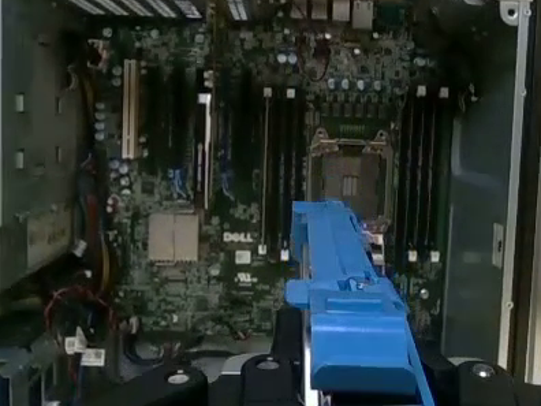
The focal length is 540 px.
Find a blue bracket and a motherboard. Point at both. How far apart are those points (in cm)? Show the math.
Blue bracket: pixel (364, 349), depth ≈ 11.5 cm
Motherboard: pixel (314, 103), depth ≈ 49.0 cm
Gap across the image ≈ 9.5 cm
Depth gap = 49.0 - 11.5 = 37.5 cm
Total distance = √(gap across the image² + depth gap²) = √(9.5² + 37.5²) = 38.7 cm
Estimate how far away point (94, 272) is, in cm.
45.1
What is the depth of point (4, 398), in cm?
40.8
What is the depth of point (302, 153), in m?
0.493
